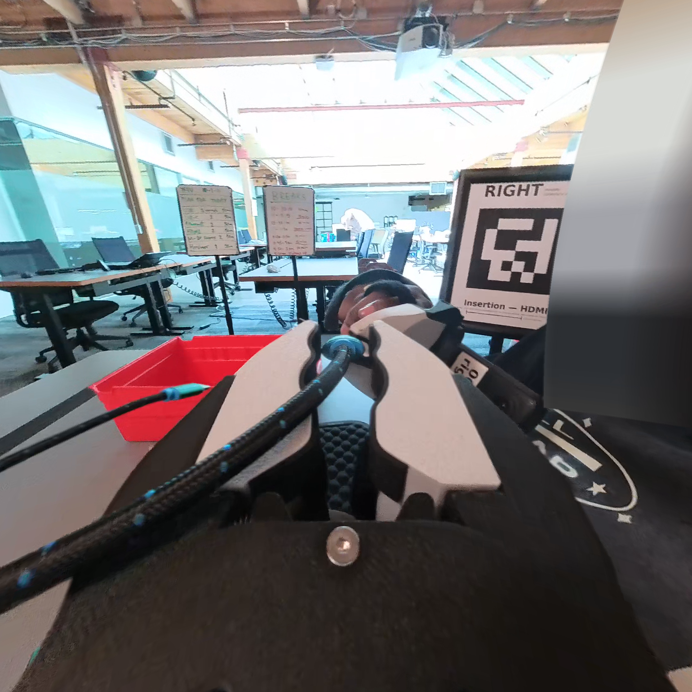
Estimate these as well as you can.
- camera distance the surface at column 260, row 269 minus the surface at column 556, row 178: 161 centimeters
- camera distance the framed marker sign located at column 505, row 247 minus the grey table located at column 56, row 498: 20 centimeters
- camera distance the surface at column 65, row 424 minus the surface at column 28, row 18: -280 centimeters
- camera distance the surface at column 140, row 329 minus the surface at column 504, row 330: 275 centimeters
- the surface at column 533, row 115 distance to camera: 470 centimeters
